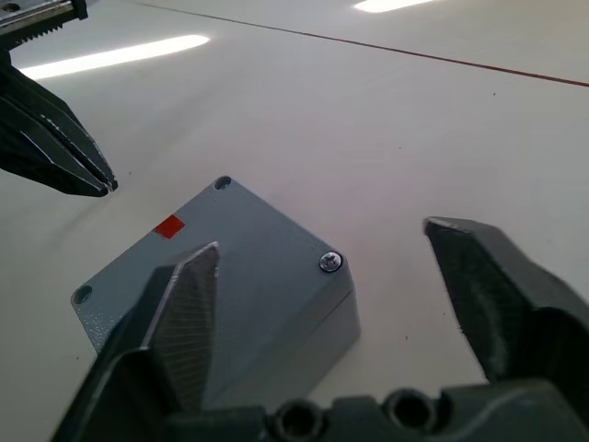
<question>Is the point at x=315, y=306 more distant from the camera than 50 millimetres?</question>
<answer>Yes</answer>
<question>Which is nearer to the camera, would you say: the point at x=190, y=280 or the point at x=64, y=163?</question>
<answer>The point at x=190, y=280</answer>
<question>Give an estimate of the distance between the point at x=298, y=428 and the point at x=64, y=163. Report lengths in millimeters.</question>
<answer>Approximately 125 millimetres</answer>
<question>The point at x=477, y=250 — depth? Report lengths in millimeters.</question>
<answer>Approximately 75 millimetres</answer>
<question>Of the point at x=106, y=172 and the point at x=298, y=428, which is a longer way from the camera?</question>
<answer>The point at x=106, y=172</answer>
